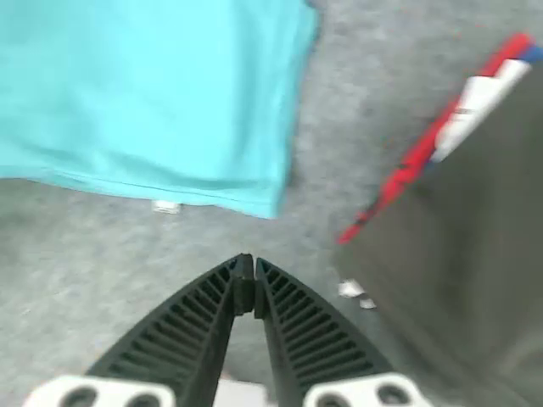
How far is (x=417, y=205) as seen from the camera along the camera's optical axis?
21.5 cm

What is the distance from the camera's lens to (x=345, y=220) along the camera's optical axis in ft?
0.853

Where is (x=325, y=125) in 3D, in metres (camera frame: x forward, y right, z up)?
(0.252, 0.030, 0.052)

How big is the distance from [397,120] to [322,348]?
19.9cm

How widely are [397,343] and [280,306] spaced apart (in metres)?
0.193

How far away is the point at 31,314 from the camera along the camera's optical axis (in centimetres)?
26.0

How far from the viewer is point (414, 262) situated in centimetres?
21.5

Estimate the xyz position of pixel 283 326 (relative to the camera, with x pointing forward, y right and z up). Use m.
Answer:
(0.098, 0.001, -0.031)

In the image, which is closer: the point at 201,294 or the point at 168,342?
the point at 168,342

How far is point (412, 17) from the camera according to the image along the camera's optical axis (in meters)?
0.245

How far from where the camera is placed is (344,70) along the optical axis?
0.813ft

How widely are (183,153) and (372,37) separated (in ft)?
0.468

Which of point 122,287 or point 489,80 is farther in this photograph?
point 122,287

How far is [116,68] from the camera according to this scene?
0.242 meters

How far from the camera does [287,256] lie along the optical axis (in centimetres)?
26.1

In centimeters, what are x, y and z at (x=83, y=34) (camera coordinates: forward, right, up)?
(23.8, -12.1, 10.5)

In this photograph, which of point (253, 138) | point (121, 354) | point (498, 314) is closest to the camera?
point (121, 354)

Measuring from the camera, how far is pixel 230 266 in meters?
0.128

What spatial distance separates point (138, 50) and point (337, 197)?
15.8cm

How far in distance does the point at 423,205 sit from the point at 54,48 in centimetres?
24.2

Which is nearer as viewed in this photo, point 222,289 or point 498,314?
point 222,289

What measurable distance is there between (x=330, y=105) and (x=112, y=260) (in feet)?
0.584

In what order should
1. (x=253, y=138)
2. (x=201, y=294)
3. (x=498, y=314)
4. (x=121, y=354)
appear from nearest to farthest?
1. (x=121, y=354)
2. (x=201, y=294)
3. (x=498, y=314)
4. (x=253, y=138)
